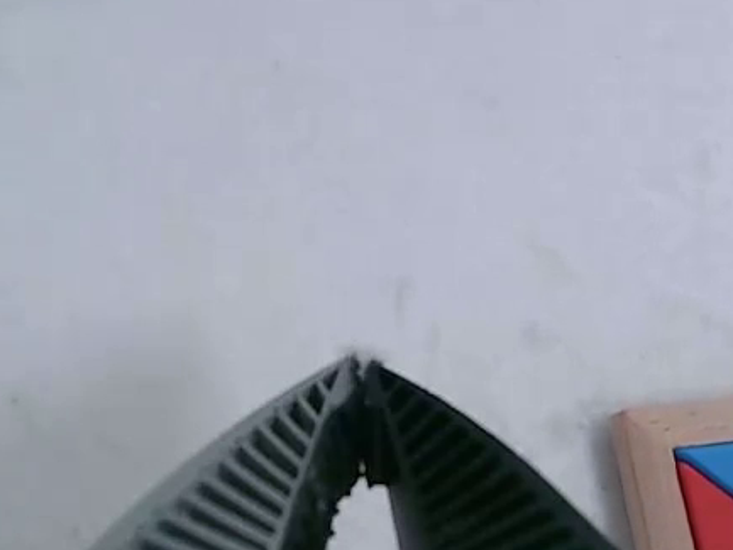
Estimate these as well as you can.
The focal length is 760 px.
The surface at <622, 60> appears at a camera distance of 21.3 centimetres.
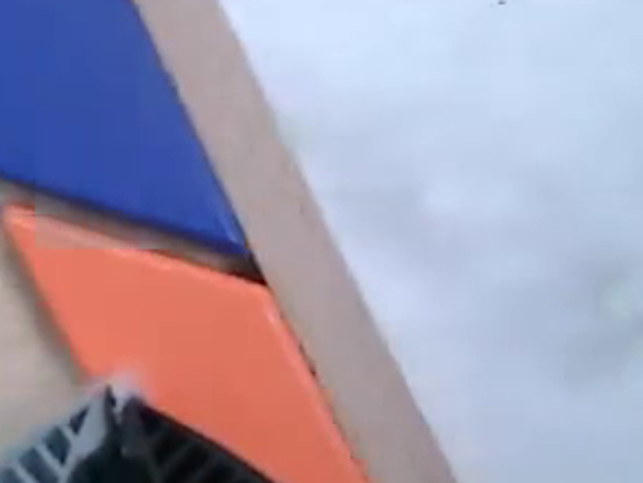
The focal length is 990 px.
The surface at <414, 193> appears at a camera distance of 13.0 centimetres.
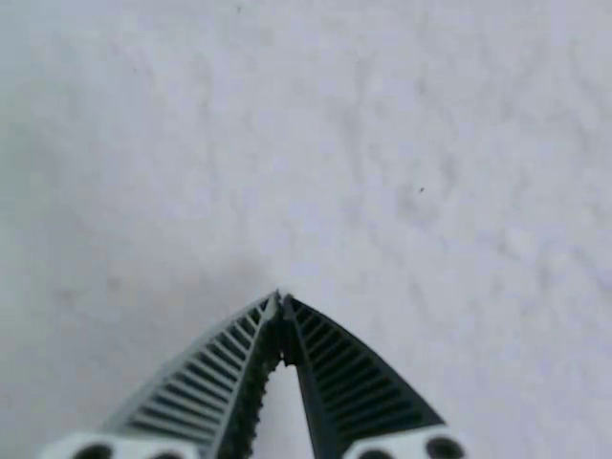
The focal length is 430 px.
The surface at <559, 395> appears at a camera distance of 12.6 centimetres.
